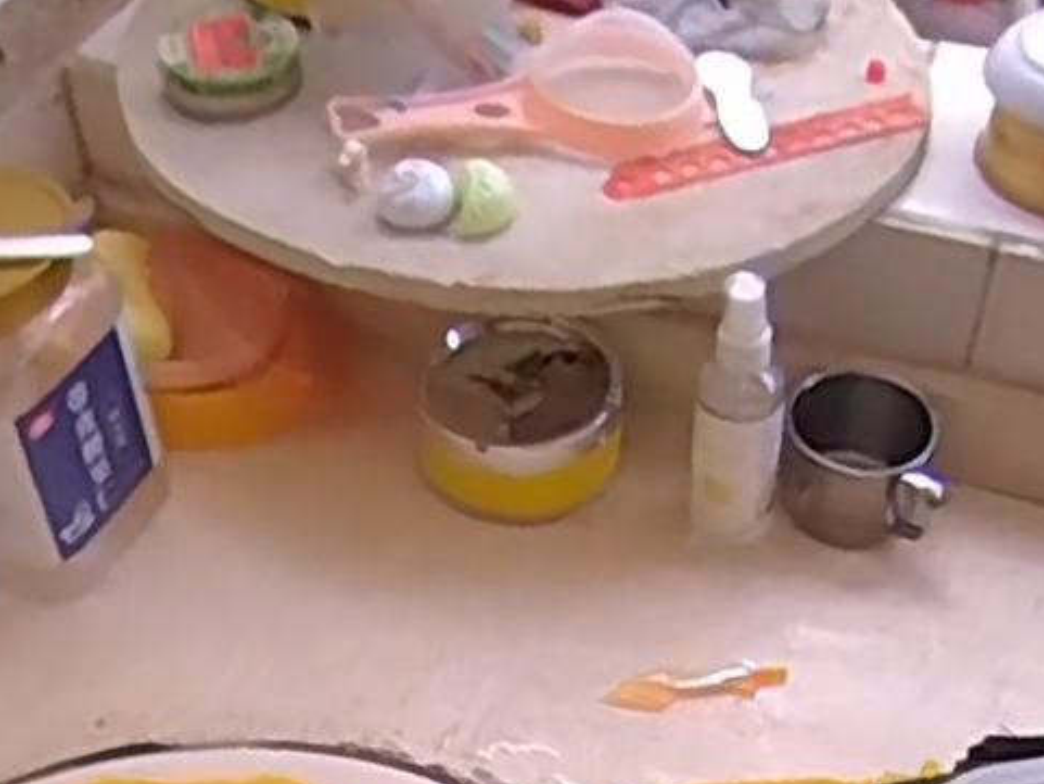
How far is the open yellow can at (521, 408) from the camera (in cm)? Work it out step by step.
Edges: (520, 317), (520, 525)
Real span ≈ 10.1 cm
Span in pixels = 525 − 317 = 208 px
Focal length ≈ 1470 px
Distance = focal length × real span ÷ span in pixels = 1470 × 10.1 ÷ 208 = 71.4 cm
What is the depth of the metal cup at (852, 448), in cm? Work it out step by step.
Edges: (860, 369), (860, 549)
Real span ≈ 8.5 cm
Span in pixels = 549 − 369 = 180 px
Distance = focal length × real span ÷ span in pixels = 1470 × 8.5 ÷ 180 = 69.4 cm
